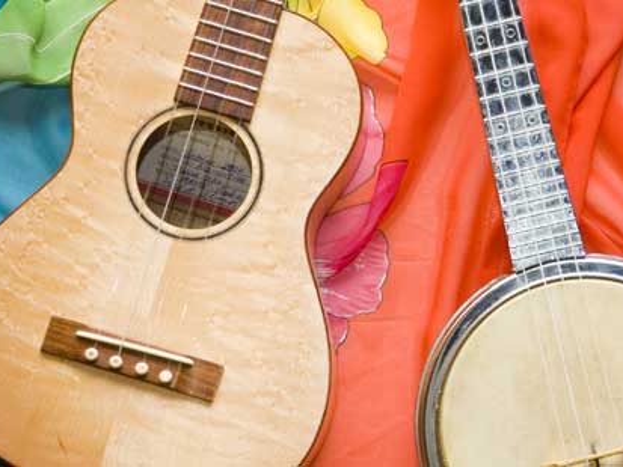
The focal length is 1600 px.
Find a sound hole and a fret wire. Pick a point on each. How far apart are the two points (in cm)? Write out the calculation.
Sound hole: at (193, 175), depth ≈ 88.0 cm
Fret wire: at (220, 79), depth ≈ 87.7 cm
Gap in the image plane ≈ 5.5 cm
Depth gap = 88.0 - 87.7 = 0.3 cm
Total distance = sqrt(gap in the image plane^2 + depth gap^2) = sqrt(5.5^2 + 0.3^2) = 5.5 cm
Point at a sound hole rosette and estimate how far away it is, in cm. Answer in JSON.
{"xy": [183, 122], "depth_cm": 87.9}
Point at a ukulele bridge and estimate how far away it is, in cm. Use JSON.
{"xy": [131, 359], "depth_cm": 83.4}
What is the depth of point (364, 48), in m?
0.99
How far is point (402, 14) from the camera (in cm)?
99.8
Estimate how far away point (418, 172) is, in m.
0.96
